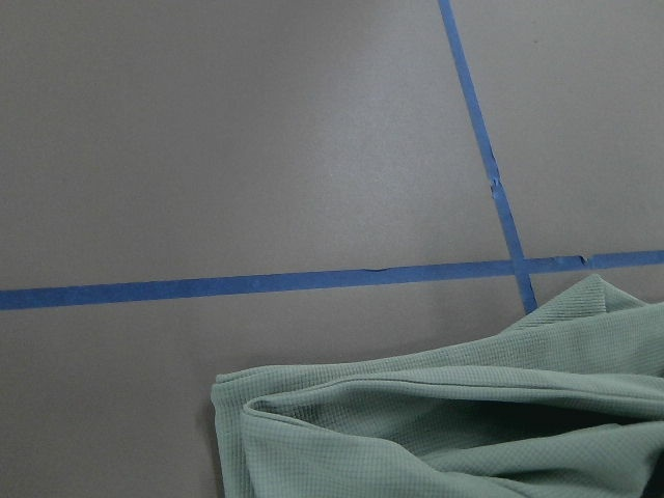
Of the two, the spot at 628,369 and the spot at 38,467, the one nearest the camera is the spot at 38,467.
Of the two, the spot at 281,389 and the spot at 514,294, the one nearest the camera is the spot at 281,389.
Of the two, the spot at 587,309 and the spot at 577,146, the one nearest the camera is the spot at 587,309.
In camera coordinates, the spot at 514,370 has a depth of 10.0 in.
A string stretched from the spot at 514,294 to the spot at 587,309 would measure 1.9 in.
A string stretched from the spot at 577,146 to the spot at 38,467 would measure 15.0 in.
